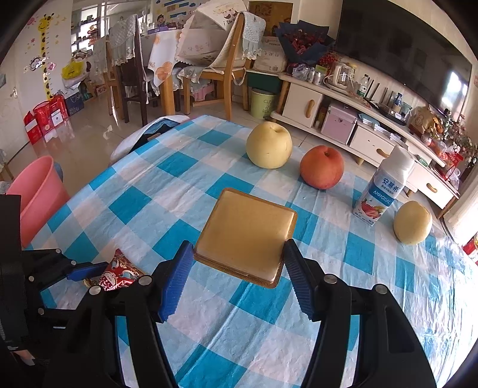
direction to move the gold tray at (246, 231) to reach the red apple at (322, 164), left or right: right
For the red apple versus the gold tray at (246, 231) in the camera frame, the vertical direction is up.
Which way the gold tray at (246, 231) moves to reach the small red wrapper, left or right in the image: left.
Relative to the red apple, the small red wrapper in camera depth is closer.
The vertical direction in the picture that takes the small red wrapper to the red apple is up.
